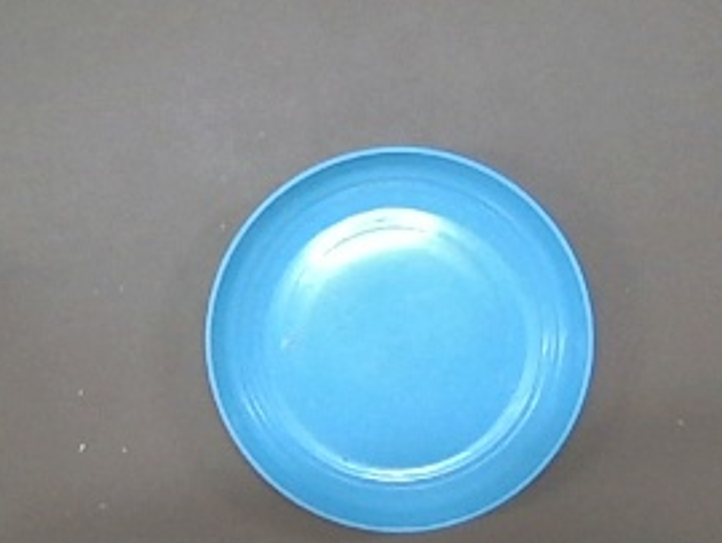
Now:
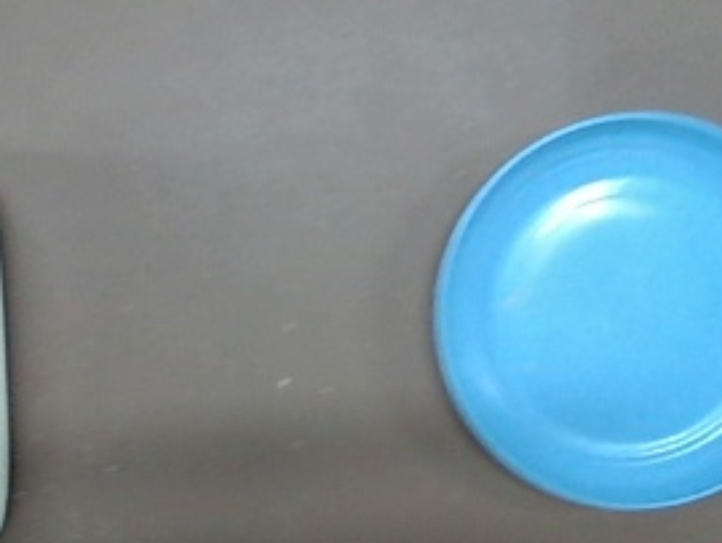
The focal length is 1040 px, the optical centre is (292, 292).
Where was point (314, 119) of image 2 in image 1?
[78, 192]
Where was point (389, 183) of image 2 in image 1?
[157, 244]
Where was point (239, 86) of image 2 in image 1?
[4, 171]
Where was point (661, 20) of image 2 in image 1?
[395, 57]
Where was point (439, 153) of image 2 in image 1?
[201, 210]
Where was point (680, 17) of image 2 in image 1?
[412, 52]
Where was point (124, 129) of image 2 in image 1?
out of view
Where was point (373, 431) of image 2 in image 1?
[173, 485]
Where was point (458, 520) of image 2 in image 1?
out of view
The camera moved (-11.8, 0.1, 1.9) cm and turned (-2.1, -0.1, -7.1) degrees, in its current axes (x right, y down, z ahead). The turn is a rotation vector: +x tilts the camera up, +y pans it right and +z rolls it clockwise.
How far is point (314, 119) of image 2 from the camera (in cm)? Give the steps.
Same point in image 1: (78, 192)
Lens distortion: small
With the camera's turn undone = (78, 192) rotated by (2.1, 0.1, 7.1) degrees = (95, 128)
Shift in x = 95 - 314 = -219 px
Pixels from centre = 95 - 292 = -197 px
Depth = (focal length * move right - pixels from centre * move ahead) / shift = (1040 * (-11.8) - (-197) * 1.9) / (-219) = (-12272 - (-374.3)) / (-219) = -11897.7 / (-219) = 54.3 cm
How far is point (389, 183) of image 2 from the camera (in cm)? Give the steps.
Same point in image 1: (157, 244)
Lens distortion: small
With the camera's turn undone = (157, 244) rotated by (2.1, 0.1, 7.1) degrees = (168, 190)
Shift in x = 168 - 389 = -221 px
Pixels from centre = 168 - 292 = -124 px
Depth = (focal length * move right - pixels from centre * move ahead) / shift = (1040 * (-11.8) - (-124) * 1.9) / (-221) = (-12272 - (-235.6)) / (-221) = -12036.4 / (-221) = 54.5 cm
